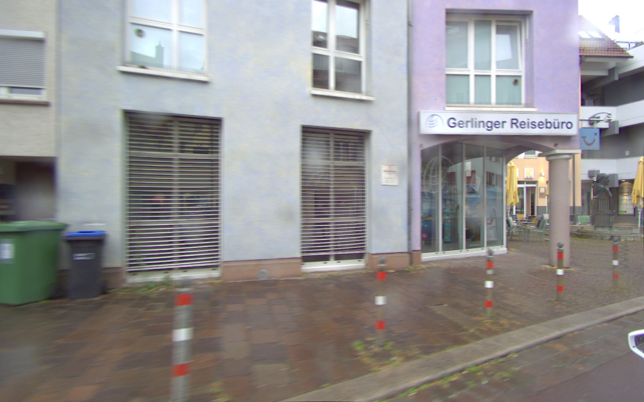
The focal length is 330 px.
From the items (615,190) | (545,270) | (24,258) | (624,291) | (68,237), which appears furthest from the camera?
(615,190)

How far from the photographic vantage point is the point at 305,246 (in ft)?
22.0

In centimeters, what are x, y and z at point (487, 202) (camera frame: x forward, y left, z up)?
(985, -487, 3)

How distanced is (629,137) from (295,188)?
2823cm

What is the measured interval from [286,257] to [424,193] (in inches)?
173

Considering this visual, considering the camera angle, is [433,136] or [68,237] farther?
[433,136]

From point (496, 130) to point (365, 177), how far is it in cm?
316

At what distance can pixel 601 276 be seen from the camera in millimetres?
6580

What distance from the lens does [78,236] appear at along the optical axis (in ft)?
15.7

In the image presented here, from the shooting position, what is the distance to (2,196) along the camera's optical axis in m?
7.51

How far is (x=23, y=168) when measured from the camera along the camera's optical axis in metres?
7.80

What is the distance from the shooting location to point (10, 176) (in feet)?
25.3

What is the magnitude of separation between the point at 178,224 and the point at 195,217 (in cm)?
34

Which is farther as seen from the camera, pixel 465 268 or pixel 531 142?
pixel 531 142

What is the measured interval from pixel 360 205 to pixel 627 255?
8168 mm

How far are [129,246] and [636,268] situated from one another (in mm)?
10798

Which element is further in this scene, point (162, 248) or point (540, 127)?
point (540, 127)

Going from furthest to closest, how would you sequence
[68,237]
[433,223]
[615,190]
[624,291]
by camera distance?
[615,190] > [433,223] > [624,291] > [68,237]

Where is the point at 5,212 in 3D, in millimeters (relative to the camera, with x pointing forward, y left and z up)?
(7538, 7272, -195)

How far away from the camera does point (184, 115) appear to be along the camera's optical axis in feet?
19.5

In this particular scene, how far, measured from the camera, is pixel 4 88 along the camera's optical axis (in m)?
6.95

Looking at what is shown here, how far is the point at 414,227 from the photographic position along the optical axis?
24.5 feet

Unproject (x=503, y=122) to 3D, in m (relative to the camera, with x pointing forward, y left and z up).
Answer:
(7.42, -4.03, 1.75)
